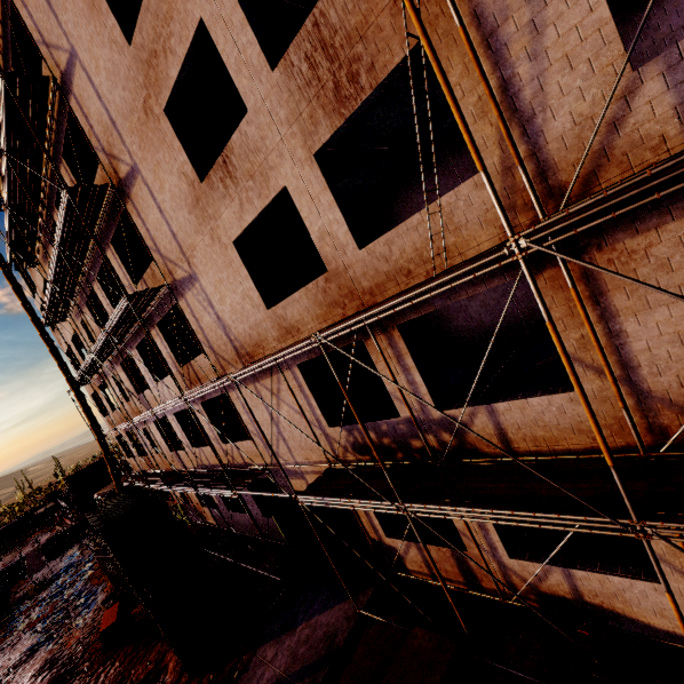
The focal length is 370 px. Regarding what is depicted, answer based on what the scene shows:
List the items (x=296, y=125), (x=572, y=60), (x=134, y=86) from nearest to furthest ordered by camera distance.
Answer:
(x=572, y=60) → (x=296, y=125) → (x=134, y=86)

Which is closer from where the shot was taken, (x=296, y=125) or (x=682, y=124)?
(x=682, y=124)

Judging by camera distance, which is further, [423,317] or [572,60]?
[423,317]

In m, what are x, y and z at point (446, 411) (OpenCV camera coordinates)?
(2.32, 1.55, 8.10)

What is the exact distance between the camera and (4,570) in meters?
39.7

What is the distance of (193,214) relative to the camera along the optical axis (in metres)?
11.3

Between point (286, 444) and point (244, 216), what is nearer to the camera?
point (244, 216)

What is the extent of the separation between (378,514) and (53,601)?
27477 millimetres

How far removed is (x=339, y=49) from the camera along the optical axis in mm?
6619

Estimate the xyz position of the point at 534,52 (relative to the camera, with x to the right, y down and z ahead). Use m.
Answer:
(2.57, -3.87, 4.97)

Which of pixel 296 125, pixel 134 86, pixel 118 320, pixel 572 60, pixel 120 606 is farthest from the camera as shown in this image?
pixel 120 606

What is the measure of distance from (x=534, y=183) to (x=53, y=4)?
15.8 m

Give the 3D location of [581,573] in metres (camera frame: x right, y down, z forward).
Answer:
(4.98, 4.83, 7.48)

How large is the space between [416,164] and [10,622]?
37620 mm

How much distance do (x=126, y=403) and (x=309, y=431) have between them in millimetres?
18593

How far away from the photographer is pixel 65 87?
43.8ft

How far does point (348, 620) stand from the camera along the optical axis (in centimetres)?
1069

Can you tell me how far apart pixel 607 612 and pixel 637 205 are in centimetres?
838

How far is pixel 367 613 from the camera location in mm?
10425

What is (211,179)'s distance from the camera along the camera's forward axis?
10.2 metres

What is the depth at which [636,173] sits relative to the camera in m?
4.59

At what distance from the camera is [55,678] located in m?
15.3

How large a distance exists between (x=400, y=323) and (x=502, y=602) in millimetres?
7390
